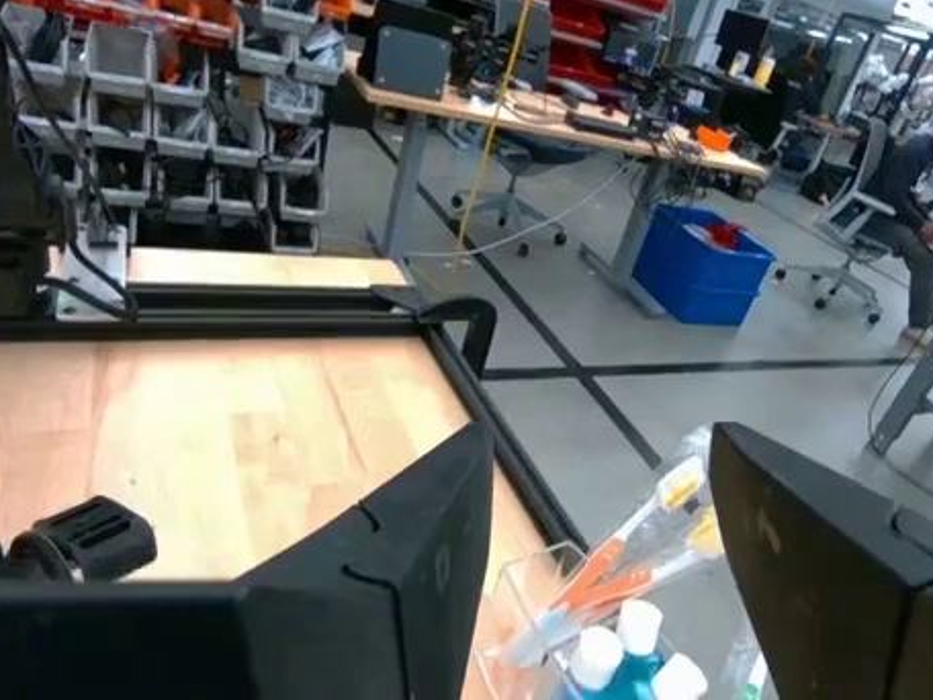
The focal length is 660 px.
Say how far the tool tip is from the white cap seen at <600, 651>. 261 millimetres
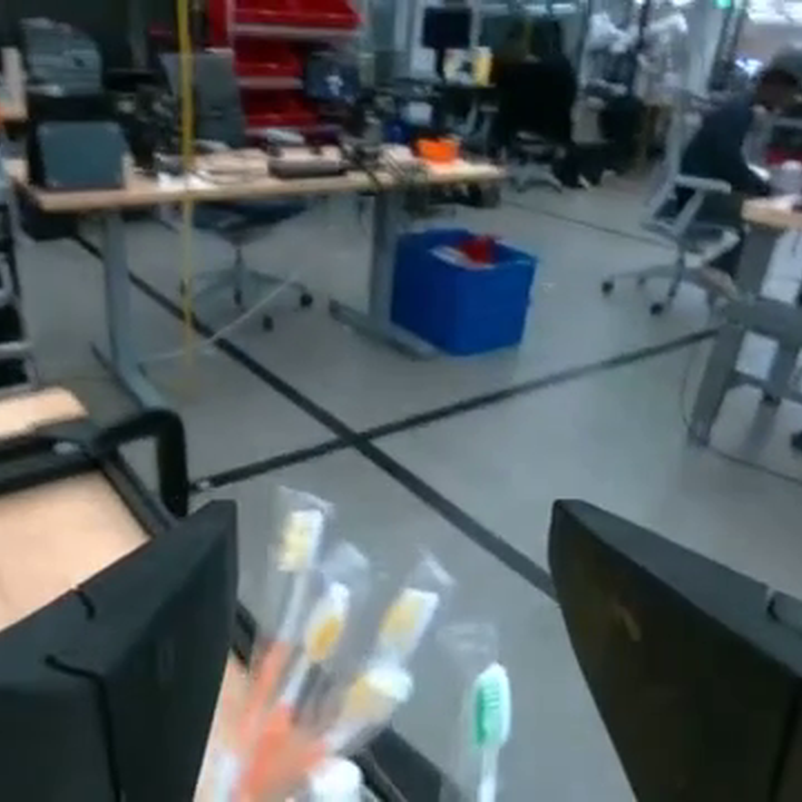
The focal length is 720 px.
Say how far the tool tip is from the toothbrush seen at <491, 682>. 195 millimetres
